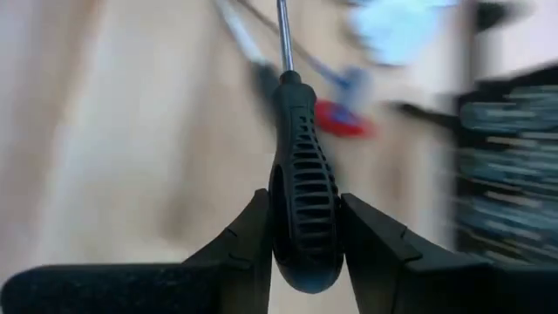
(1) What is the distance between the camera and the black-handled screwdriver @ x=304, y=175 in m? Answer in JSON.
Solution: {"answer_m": 0.100}
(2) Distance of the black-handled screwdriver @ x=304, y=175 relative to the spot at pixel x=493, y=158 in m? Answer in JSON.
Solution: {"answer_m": 0.235}
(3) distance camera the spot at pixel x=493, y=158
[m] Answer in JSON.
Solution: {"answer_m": 0.249}
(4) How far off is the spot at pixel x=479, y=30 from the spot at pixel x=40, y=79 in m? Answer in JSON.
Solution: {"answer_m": 0.478}
